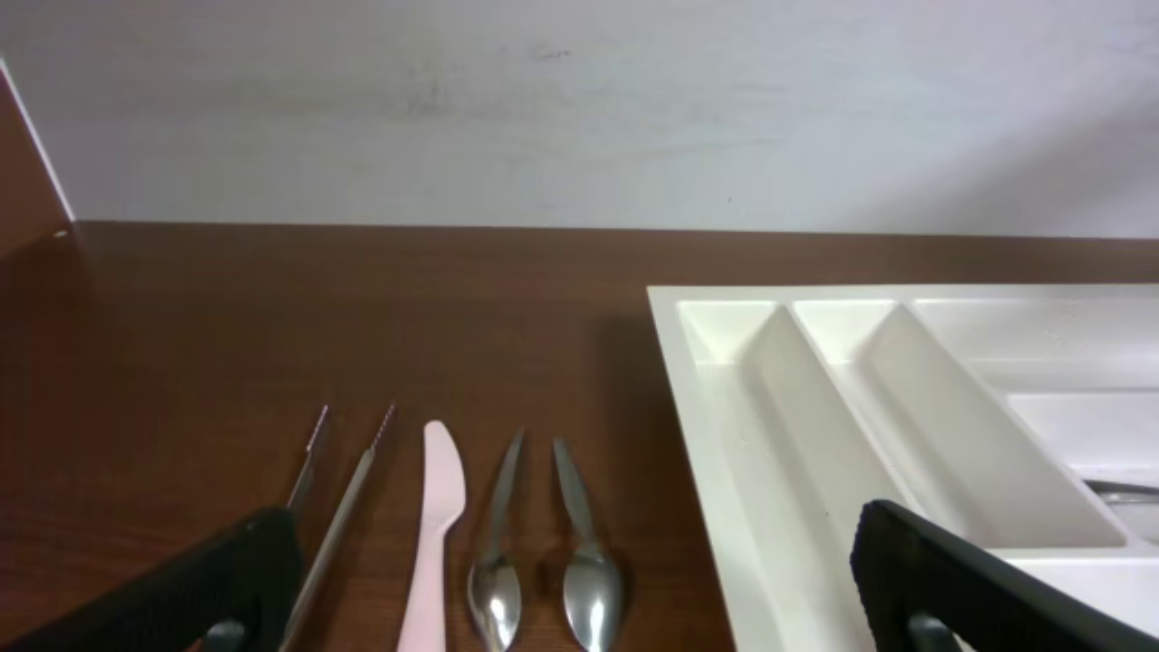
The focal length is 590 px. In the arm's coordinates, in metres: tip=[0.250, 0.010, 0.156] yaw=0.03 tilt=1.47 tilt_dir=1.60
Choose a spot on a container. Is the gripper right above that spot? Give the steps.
Container: at (761, 417)
Where the gripper would land: below the image
Error right in the image ≈ 0.116 m
Error up in the image ≈ 0.224 m
Image right, in the arm's axes = (cos(yaw), sin(yaw)) = (cos(0.03), sin(0.03)) = (1.000, 0.030)
Image up, in the arm's axes = (-sin(yaw), cos(yaw)) = (-0.030, 1.000)
Move = error right × image right + error up × image up = 0.116 × (1.000, 0.030) + 0.224 × (-0.030, 1.000) = (0.109, 0.227) m
New position = tip + move = (0.250, 0.010) + (0.109, 0.227) = (0.359, 0.237) m
Length of the move = √(0.109² + 0.227²) = 0.252 m
Lined up (within 0.02 m)? 0.252 ≥ 0.02, so no
